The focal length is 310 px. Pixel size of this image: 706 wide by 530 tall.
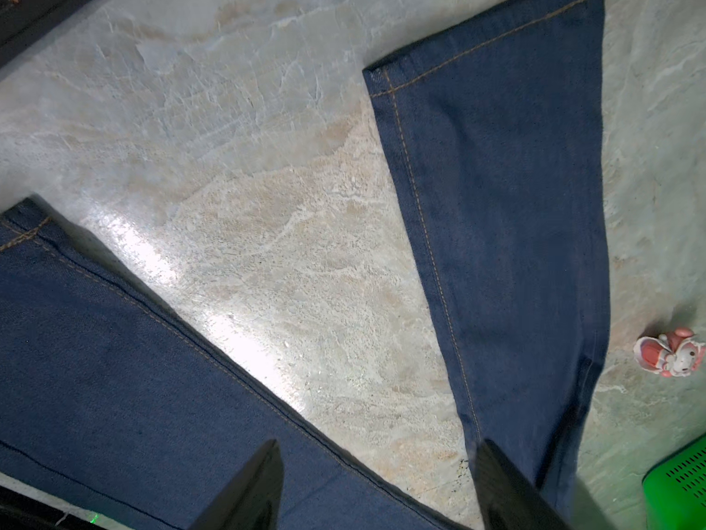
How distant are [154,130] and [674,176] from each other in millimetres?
406

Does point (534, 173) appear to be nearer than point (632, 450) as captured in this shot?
Yes

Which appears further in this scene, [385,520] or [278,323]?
[385,520]

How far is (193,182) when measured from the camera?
197mm

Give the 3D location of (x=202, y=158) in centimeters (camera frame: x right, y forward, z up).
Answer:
(-8.8, 19.4, 5.8)

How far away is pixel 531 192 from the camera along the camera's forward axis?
238mm

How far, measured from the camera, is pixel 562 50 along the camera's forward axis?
204mm

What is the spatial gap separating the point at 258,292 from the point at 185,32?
0.473 feet

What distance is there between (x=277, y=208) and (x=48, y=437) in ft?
0.758

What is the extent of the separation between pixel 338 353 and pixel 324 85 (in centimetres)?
18.5

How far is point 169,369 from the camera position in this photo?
0.239 meters

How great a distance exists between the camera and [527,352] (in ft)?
1.000

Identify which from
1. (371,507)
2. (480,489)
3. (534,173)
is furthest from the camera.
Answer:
(371,507)

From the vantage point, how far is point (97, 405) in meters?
0.239

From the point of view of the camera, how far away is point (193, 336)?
0.233m

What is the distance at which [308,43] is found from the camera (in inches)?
7.12

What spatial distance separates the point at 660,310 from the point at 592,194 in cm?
19.3

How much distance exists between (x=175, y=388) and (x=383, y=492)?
0.818 feet

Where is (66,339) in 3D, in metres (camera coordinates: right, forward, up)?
(-0.186, 0.218, -0.045)

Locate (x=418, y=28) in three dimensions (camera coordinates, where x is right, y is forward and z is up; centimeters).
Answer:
(4.0, 18.7, 13.1)

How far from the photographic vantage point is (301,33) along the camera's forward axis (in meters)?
0.179

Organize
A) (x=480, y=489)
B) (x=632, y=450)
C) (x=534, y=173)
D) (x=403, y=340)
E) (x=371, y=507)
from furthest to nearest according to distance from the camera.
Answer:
(x=632, y=450) → (x=371, y=507) → (x=403, y=340) → (x=534, y=173) → (x=480, y=489)

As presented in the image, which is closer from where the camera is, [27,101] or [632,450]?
[27,101]
